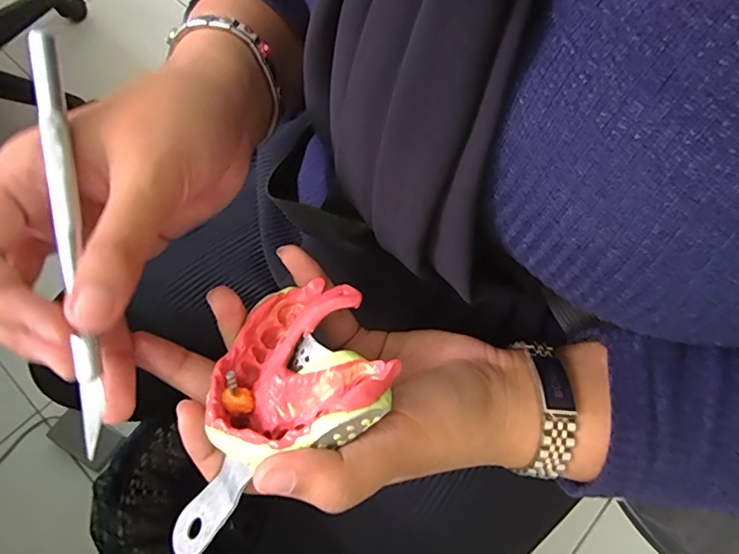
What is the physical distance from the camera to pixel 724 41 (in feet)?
0.398

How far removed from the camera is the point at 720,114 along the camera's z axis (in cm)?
12.5

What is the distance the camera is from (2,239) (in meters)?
0.164

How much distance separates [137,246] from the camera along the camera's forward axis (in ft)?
0.556

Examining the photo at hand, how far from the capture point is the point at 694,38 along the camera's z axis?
0.412ft

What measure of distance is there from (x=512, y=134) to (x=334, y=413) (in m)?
0.105

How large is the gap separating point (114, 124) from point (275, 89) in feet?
0.277

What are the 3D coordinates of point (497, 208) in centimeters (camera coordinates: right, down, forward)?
(4.6, -2.5, 18.2)

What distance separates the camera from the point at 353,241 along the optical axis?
0.265 meters

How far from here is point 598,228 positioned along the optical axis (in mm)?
154

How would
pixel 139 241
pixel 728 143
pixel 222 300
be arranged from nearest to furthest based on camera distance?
pixel 728 143 < pixel 139 241 < pixel 222 300

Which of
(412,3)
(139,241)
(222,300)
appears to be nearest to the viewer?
(412,3)

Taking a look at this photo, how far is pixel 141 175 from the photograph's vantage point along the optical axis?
0.565ft

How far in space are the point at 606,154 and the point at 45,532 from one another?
97.6 centimetres

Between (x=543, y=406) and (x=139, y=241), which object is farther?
(x=543, y=406)

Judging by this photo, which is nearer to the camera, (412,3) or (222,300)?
(412,3)

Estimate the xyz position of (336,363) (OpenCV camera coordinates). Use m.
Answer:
(-0.012, 0.030, 0.177)

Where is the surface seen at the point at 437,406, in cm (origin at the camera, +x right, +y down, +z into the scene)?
(2.5, 4.7, 18.4)

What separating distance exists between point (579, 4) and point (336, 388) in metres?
0.138

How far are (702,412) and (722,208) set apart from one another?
11.2 cm

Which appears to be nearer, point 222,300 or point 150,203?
point 150,203

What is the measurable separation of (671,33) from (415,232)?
98 millimetres

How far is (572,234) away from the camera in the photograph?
0.530ft
